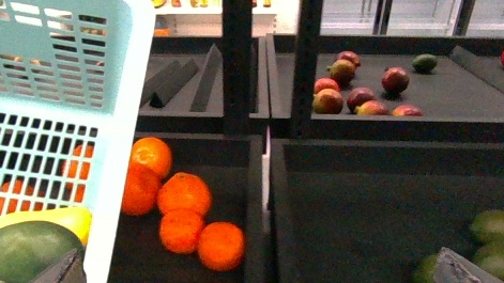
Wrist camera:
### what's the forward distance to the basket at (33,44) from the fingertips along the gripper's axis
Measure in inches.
Around 13.9 in

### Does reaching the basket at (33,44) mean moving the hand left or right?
Left

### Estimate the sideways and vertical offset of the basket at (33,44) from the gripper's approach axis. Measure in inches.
Left by 7.5 in, down by 1.5 in

